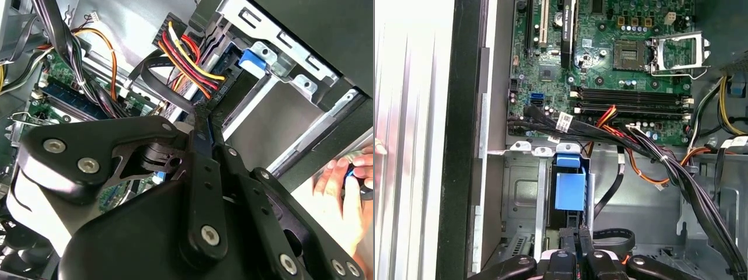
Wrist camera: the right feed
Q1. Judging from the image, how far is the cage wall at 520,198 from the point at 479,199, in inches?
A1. 7 inches

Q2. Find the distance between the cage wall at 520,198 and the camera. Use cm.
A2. 32 centimetres

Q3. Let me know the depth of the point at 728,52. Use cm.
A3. 25 centimetres

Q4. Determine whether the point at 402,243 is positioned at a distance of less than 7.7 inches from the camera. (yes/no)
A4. no

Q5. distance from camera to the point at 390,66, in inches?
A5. 13 inches

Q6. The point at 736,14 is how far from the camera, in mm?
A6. 246 millimetres

